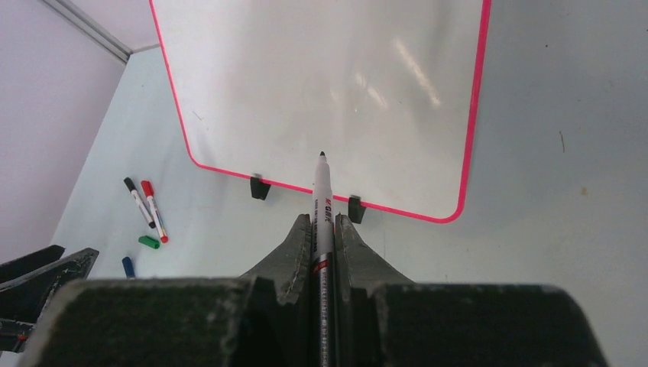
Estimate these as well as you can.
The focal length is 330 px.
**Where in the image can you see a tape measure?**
I don't see any tape measure in this image.

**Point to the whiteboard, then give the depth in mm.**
(328,84), 344 millimeters

